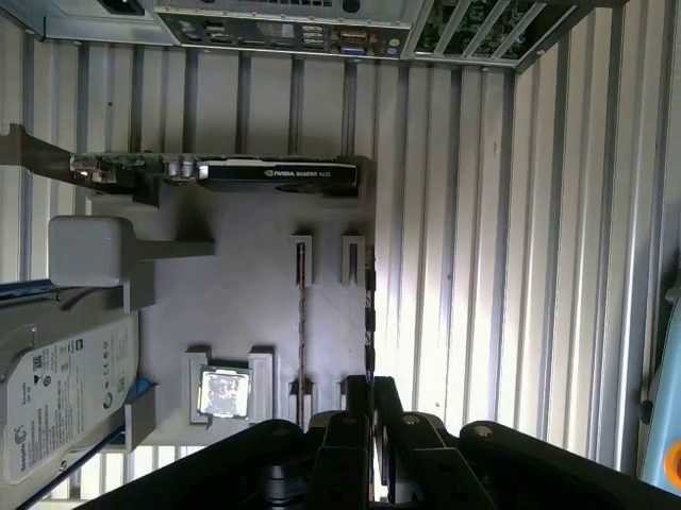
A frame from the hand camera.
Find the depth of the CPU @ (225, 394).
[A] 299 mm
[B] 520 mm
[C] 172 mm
A
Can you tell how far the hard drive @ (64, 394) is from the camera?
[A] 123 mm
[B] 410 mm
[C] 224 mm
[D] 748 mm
C
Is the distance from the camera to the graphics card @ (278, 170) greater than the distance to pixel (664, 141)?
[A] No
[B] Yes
A
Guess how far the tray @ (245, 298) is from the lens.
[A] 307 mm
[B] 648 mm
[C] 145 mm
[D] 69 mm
A
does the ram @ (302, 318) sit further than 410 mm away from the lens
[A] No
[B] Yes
A
